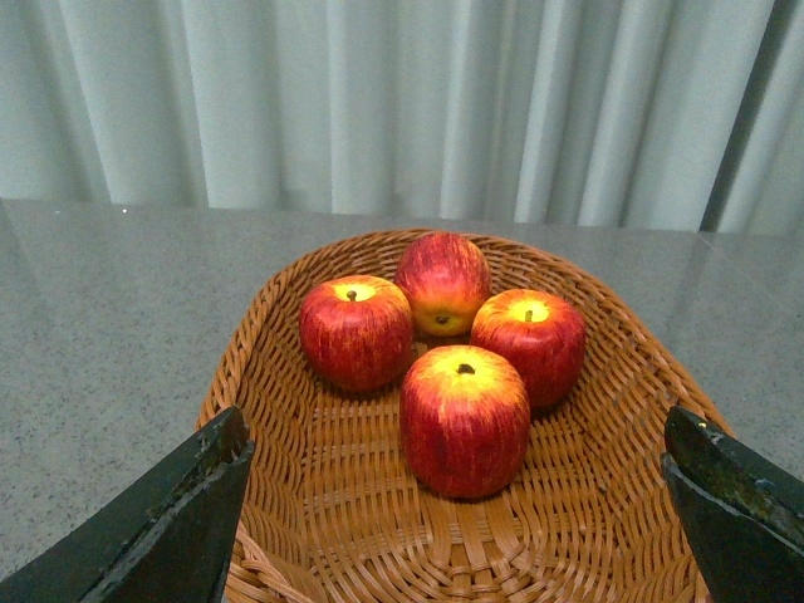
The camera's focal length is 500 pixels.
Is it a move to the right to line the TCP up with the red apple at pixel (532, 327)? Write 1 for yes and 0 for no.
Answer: 1
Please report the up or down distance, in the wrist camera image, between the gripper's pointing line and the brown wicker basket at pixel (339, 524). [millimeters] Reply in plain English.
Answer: To line the gripper up with the brown wicker basket in its own frame, it must move 140 millimetres down.
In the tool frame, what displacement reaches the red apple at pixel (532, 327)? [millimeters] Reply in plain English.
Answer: The hand-frame displacement from the fingertips to the red apple at pixel (532, 327) is 65 millimetres to the right, 81 millimetres down and 163 millimetres forward.
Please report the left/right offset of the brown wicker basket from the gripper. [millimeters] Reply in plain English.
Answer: The TCP must translate sideways to align with the brown wicker basket, by 39 millimetres to the left.
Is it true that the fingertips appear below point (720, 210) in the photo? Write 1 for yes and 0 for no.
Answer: 1.
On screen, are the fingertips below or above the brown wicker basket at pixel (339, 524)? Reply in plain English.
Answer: The fingertips appear above the brown wicker basket at pixel (339, 524) in the picture.
